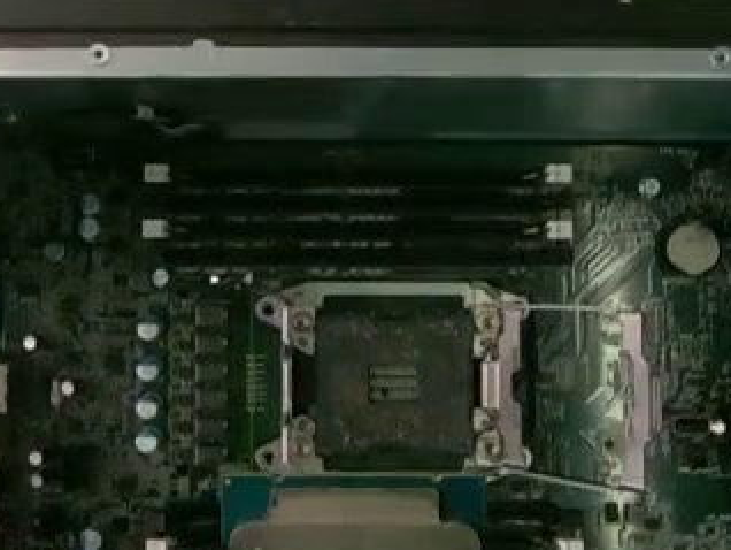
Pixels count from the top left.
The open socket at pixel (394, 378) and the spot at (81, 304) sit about 12.1 centimeters from each other.
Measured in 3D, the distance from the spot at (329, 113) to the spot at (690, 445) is 18.6 centimeters.
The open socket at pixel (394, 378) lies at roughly 34.7 centimeters from the camera.
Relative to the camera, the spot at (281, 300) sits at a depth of 34.4 centimeters.
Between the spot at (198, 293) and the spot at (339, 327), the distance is 5.4 centimeters.
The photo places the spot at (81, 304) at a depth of 33.9 centimeters.
